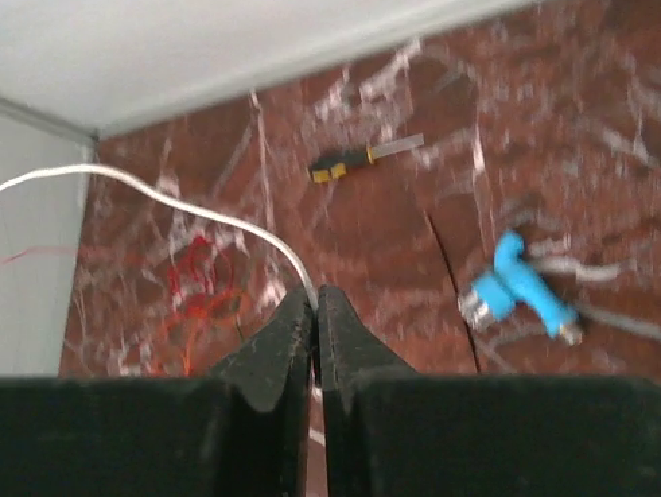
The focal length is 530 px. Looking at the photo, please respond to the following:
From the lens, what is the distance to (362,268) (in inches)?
22.97

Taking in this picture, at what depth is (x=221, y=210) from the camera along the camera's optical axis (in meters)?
0.731

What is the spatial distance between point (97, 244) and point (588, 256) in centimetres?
76.3

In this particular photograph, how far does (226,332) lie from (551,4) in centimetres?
52.4

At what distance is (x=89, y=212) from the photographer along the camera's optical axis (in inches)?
36.67

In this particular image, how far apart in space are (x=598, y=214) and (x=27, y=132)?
0.919 metres

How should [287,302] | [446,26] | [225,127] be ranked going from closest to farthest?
[287,302], [446,26], [225,127]

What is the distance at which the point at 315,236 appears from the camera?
0.629 metres

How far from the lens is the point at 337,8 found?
1.948 ft

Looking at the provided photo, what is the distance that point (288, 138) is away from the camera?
68.3cm

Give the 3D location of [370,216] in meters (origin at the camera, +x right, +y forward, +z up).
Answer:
(0.045, 0.589, 0.036)

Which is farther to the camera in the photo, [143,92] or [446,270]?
[143,92]

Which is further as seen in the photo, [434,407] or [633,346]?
[633,346]

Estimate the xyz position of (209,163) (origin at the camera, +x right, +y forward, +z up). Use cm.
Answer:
(-17.8, 76.6, 12.4)

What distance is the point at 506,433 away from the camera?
0.105 feet

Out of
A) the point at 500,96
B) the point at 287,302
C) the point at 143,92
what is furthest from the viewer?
the point at 143,92

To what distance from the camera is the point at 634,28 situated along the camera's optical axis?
1.523ft

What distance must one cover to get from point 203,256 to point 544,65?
485mm

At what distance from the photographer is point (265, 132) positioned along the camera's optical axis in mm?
709

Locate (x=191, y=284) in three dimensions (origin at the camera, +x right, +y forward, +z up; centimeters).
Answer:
(-19.4, 73.9, -5.0)

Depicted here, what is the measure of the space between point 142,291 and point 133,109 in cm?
32.4

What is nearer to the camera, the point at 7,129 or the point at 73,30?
the point at 73,30

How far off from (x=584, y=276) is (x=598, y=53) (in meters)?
0.207
